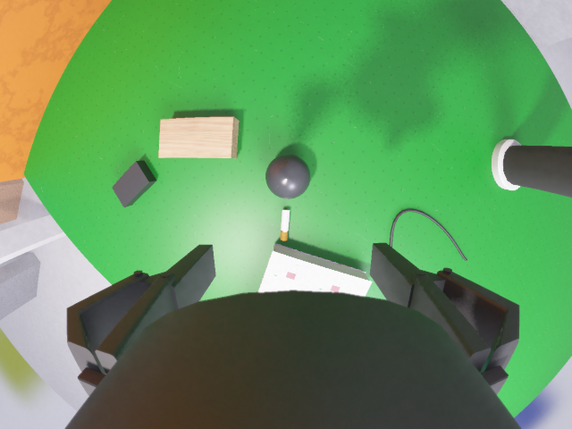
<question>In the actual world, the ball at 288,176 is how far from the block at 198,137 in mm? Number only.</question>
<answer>129</answer>
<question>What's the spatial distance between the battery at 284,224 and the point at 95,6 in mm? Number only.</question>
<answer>550</answer>
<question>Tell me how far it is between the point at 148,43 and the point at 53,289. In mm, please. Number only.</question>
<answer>2306</answer>
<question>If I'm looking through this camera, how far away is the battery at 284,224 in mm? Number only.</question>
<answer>344</answer>
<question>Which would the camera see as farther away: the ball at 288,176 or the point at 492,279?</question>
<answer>point at 492,279</answer>
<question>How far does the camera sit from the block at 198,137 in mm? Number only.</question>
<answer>300</answer>
